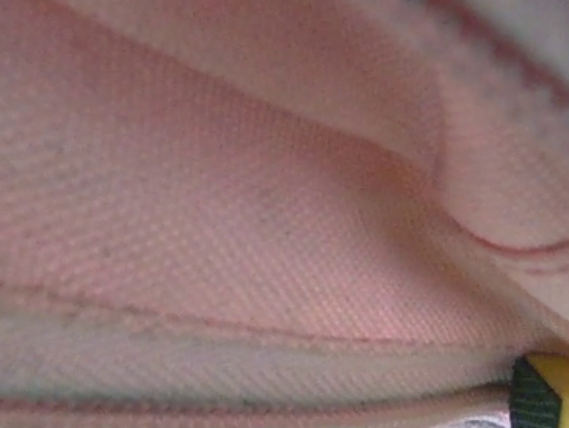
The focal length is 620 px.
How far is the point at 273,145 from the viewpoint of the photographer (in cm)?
6.3

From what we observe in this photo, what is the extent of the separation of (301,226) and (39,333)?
26mm

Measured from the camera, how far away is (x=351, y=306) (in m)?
0.069

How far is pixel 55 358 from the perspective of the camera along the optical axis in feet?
0.197

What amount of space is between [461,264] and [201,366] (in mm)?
32

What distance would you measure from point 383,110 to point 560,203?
0.020 meters

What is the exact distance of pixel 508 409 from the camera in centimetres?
9.2

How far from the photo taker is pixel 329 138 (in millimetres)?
65

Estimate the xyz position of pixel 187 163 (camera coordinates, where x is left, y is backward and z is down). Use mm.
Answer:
(9, -59, -5)

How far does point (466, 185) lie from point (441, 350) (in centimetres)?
2.4

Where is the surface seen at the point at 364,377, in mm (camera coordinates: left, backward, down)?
(-10, -74, 19)

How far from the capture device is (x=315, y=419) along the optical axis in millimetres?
75

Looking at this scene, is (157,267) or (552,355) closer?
(157,267)

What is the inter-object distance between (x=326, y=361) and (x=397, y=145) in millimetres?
25

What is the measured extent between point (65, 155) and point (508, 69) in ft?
0.125

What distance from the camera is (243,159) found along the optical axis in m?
0.061

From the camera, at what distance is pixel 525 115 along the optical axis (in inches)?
1.96

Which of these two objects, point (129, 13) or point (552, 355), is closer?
point (129, 13)

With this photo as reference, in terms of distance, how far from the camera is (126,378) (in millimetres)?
64

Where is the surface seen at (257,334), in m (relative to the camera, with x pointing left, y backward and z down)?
(0.003, -0.065, 0.012)
